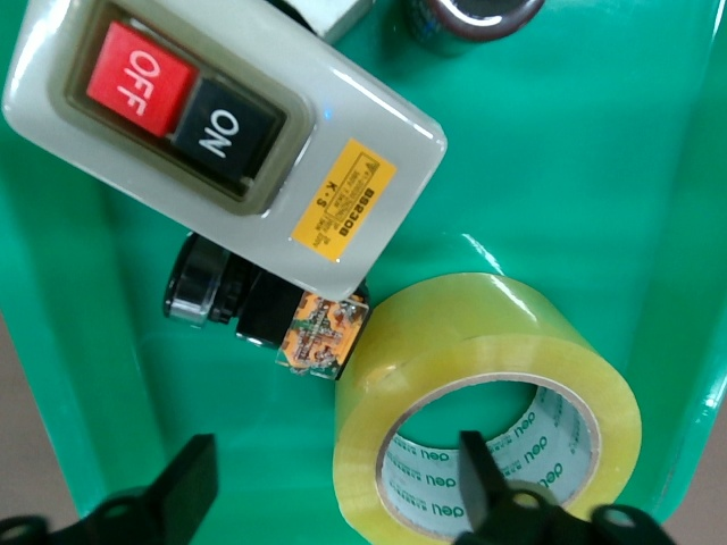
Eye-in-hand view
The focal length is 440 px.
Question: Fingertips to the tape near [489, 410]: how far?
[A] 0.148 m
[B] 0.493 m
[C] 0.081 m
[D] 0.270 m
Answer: C

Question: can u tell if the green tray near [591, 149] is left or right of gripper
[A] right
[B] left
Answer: A

